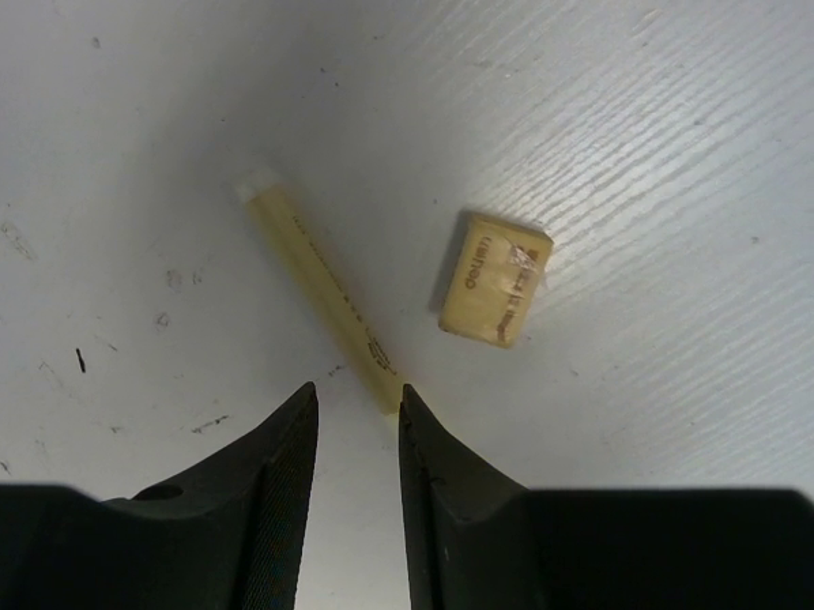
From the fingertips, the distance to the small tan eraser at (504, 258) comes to 5cm.
